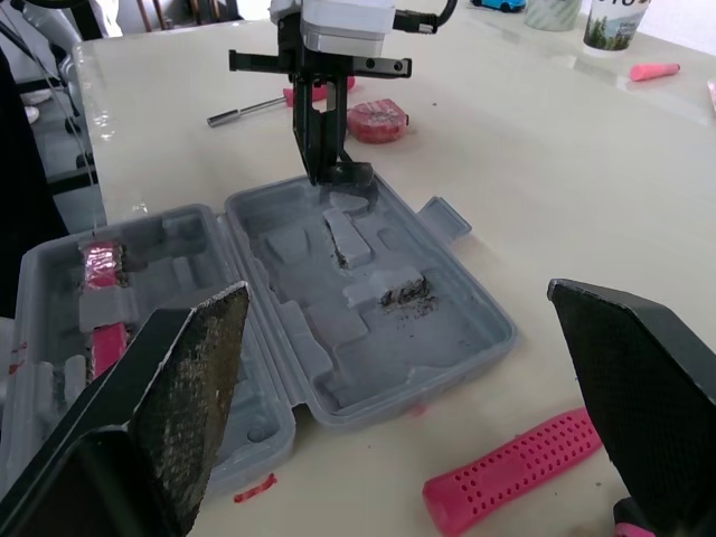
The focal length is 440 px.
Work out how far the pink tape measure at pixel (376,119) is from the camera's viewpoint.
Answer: Roughly 42 centimeters.
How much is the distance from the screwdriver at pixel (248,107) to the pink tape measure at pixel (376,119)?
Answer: Roughly 15 centimeters.
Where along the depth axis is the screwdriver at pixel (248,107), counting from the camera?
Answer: Roughly 47 centimeters.
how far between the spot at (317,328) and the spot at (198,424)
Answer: Roughly 18 centimeters.
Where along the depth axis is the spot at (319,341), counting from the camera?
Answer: Roughly 24 centimeters.
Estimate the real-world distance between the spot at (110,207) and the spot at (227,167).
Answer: Roughly 10 centimeters.
